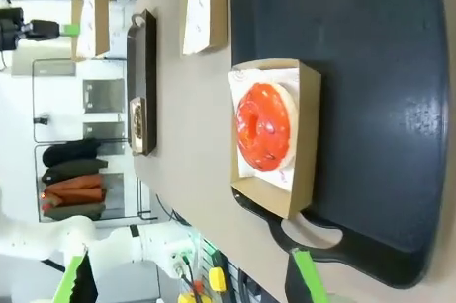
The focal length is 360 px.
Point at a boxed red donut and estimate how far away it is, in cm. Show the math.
Pixel: (274, 91)
Opposite edges: (274, 59), (274, 212)
Span in pixels = 212 − 59 = 153 px
Actual span ≈ 15.3 cm
Depth = focal length × actual span ÷ span in pixels = 360 × 15.3 ÷ 153 = 36.0 cm
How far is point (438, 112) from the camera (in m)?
0.196
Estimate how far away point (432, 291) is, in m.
0.201
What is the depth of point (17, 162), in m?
4.057
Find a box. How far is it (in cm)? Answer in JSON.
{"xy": [274, 196], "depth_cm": 37.2}
